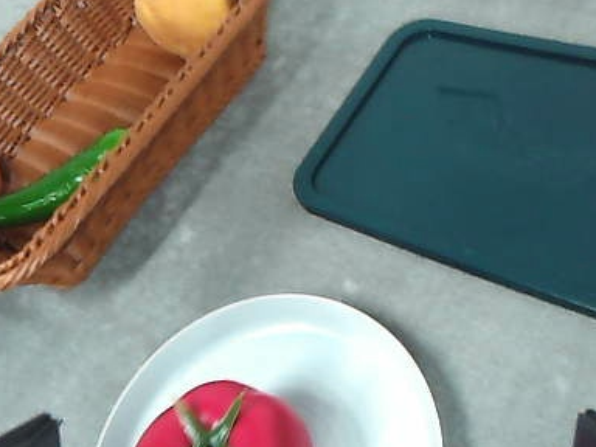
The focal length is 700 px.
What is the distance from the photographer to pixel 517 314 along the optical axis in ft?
1.149

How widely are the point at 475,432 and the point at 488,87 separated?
215mm

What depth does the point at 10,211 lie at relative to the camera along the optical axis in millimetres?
471

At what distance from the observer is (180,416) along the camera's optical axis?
0.312 metres

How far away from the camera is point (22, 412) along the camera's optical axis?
0.425 metres

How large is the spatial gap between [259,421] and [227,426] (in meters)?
0.014

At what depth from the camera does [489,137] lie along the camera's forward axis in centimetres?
41.3

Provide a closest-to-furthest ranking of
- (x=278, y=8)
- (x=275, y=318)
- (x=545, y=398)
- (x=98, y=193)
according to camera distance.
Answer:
(x=545, y=398), (x=275, y=318), (x=98, y=193), (x=278, y=8)

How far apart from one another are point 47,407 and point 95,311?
0.214 feet

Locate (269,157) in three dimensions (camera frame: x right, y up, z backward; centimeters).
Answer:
(-1.9, 4.4, -47.2)

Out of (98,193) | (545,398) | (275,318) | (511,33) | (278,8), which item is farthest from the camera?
(278,8)

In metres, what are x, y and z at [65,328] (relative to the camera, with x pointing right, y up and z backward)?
(-0.149, -0.068, -0.451)

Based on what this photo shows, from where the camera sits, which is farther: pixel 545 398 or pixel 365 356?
pixel 365 356

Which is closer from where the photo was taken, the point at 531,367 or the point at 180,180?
the point at 531,367

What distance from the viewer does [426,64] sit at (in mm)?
464

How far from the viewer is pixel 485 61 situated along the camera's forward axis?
1.470 ft

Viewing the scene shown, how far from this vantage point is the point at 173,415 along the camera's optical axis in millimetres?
321

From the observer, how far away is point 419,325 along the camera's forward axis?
365mm

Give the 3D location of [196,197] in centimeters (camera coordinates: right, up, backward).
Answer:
(-6.8, 1.7, -47.5)

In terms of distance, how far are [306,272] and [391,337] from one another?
81 mm

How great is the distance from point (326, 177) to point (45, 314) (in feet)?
0.673

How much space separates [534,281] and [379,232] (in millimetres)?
91

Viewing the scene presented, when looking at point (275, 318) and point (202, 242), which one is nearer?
point (275, 318)
